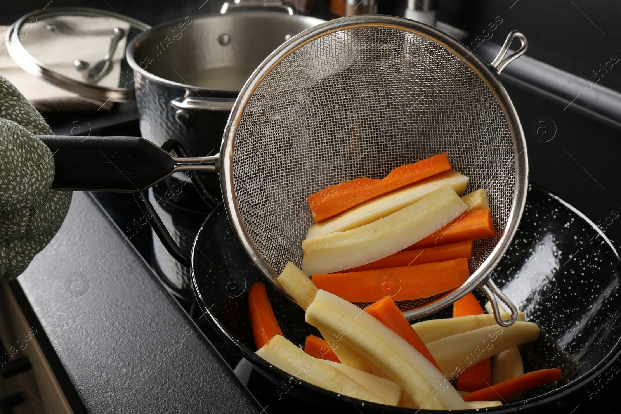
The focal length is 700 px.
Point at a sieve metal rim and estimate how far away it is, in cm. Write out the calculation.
Pixel: (434, 37)
Edges: (233, 106), (526, 181)
Size in pixels = √((526 - 233)² + (181 - 106)²) = 302 px
Actual size ≈ 21.1 cm
Distance from the camera = focal length · actual size / size in pixels = 700 · 21.1 / 302 = 48.9 cm
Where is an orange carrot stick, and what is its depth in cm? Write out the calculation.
Pixel: (396, 281)
Edges: (318, 287), (469, 275)
Size in pixels = √((469 - 318)² + (287 - 275)²) = 151 px
Actual size ≈ 10.7 cm
Distance from the camera = focal length · actual size / size in pixels = 700 · 10.7 / 151 = 49.6 cm
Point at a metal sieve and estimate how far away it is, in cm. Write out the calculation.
Pixel: (370, 134)
Edges: (223, 144), (519, 125)
Size in pixels = √((519 - 223)² + (144 - 125)²) = 297 px
Actual size ≈ 22.0 cm
Distance from the camera = focal length · actual size / size in pixels = 700 · 22.0 / 297 = 51.9 cm
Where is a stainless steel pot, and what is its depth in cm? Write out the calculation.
Pixel: (201, 72)
Edges: (141, 125), (287, 13)
Size in pixels = √((287 - 141)² + (125 - 13)²) = 184 px
Actual size ≈ 17.4 cm
Distance from the camera = focal length · actual size / size in pixels = 700 · 17.4 / 184 = 66.2 cm
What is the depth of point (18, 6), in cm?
100.7
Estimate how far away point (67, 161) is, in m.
0.432
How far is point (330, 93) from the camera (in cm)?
53.2
